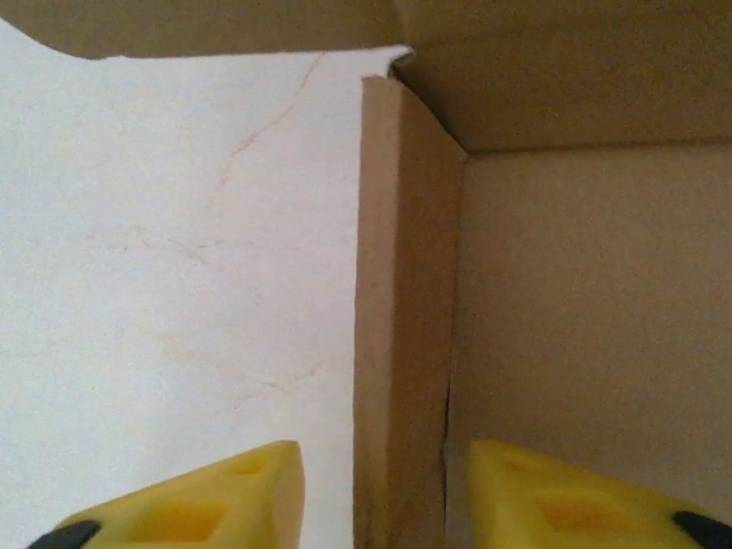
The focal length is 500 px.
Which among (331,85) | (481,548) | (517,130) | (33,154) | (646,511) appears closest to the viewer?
(646,511)

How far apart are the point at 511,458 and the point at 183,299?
0.382 feet

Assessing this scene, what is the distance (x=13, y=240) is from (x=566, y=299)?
0.192 meters

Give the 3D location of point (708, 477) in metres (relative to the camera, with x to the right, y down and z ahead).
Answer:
(0.078, 0.046, 0.111)

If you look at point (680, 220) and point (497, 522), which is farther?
point (680, 220)

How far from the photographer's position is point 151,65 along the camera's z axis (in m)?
0.166

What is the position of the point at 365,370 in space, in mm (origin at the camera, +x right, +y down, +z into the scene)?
(0, 16, 81)

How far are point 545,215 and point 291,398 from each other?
8.8cm

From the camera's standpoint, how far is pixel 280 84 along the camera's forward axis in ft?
0.494

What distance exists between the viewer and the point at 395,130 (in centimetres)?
8.0

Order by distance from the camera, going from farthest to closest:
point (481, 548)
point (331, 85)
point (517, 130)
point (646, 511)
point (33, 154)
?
point (33, 154), point (331, 85), point (517, 130), point (481, 548), point (646, 511)

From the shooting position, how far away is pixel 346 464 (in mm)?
141

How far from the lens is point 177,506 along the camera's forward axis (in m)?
0.071

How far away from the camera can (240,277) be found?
154 mm

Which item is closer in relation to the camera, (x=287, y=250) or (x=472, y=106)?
(x=472, y=106)

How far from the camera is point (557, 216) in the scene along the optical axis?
0.124m

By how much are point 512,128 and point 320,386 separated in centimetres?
8.6

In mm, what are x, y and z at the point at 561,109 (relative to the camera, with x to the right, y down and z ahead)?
(40, -34, 101)

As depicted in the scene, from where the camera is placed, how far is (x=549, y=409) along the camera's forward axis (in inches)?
4.85

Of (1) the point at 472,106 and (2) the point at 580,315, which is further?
(2) the point at 580,315

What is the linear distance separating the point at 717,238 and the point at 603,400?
46mm

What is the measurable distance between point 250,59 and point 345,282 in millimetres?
75

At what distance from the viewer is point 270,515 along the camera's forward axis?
2.80 inches
